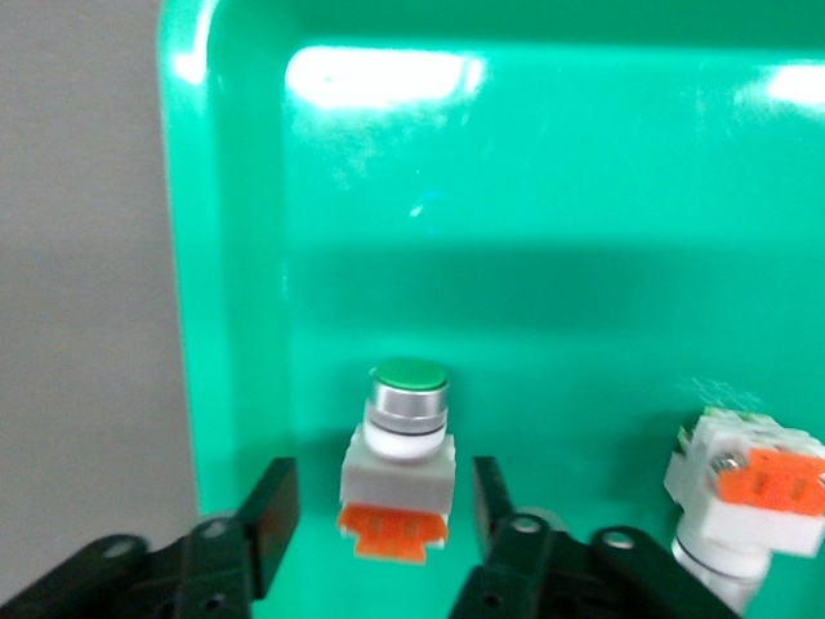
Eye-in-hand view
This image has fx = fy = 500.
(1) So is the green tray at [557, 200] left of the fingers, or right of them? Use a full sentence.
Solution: To grasp the green tray at [557, 200], the jaws have to slide right.
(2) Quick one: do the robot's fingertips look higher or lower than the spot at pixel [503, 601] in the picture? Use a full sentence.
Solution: The robot's fingertips are higher in the picture.
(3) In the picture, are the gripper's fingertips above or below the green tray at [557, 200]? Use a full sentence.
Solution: The gripper's fingertips appear below the green tray at [557, 200] in the picture.
